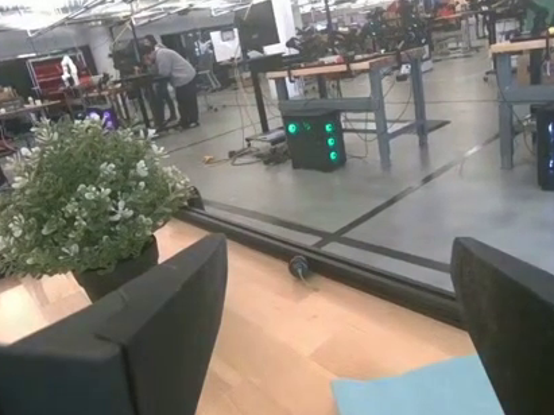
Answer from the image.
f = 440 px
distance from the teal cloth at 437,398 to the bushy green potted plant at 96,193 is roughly 307 mm
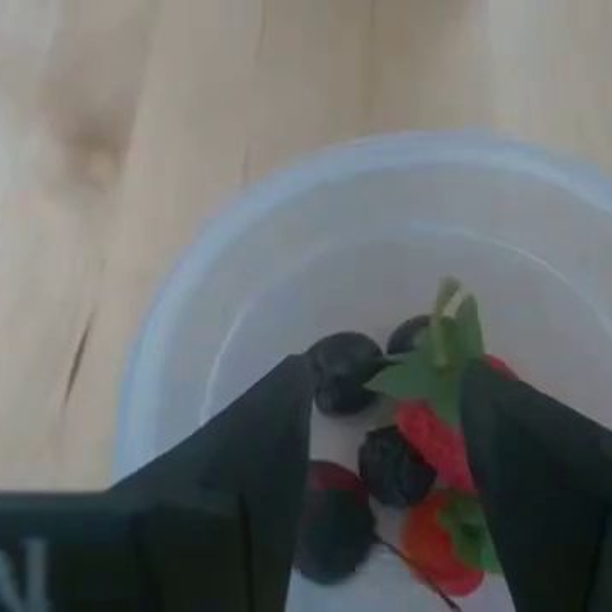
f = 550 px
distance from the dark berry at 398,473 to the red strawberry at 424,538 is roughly 19 mm
